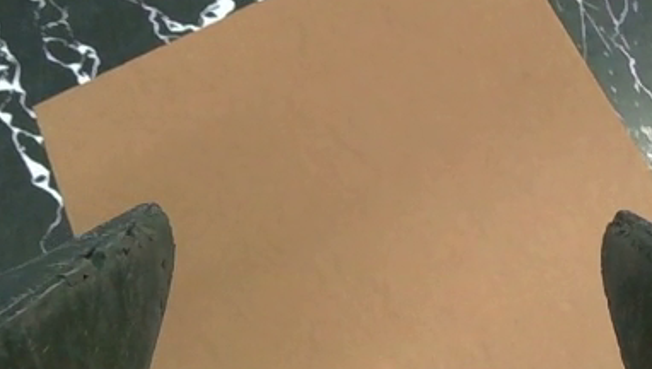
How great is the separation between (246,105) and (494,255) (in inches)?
6.53

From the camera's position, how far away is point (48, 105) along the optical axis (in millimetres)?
458

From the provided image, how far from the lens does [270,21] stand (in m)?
0.446

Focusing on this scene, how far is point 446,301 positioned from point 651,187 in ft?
0.413

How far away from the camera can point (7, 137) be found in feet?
1.506

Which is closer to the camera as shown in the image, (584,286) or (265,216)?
(584,286)

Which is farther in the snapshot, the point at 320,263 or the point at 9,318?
the point at 320,263

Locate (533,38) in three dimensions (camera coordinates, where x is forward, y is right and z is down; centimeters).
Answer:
(41.3, 12.0, -8.4)

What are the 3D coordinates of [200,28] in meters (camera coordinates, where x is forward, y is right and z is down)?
(0.453, -0.075, -0.095)

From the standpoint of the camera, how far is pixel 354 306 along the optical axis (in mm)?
397

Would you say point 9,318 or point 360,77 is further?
point 360,77

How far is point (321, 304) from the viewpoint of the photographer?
0.400 metres

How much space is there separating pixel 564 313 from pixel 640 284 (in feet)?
0.876

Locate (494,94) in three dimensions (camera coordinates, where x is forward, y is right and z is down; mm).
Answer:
(409, 96, -51)

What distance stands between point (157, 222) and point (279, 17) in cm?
31.9

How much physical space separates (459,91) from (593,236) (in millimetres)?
108

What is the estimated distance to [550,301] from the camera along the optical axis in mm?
378

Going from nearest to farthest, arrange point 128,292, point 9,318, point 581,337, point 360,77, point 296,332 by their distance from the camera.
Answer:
point 9,318
point 128,292
point 581,337
point 296,332
point 360,77

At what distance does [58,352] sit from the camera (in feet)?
0.343

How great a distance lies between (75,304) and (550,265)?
31.4cm

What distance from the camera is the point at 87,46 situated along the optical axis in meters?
0.465

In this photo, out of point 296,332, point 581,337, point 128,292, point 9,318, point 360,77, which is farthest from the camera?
point 360,77

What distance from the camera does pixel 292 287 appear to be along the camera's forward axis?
405 mm
